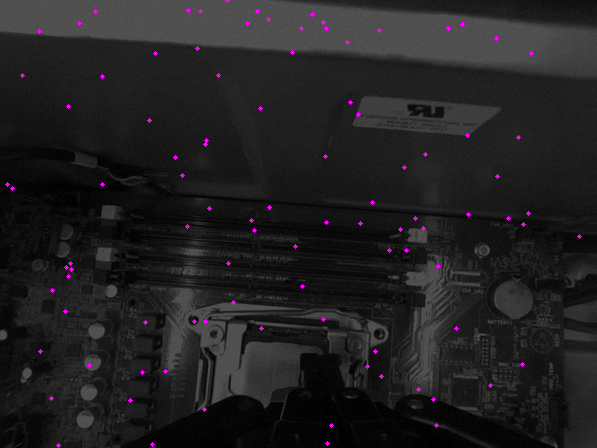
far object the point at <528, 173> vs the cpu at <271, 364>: the cpu at <271, 364>
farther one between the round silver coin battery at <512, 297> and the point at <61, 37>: the round silver coin battery at <512, 297>
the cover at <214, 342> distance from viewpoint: 18.1cm
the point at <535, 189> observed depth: 14.1cm
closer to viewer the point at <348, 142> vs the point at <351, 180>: the point at <348, 142>
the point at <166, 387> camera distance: 18.2cm
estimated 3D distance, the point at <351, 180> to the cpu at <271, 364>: 9.5cm
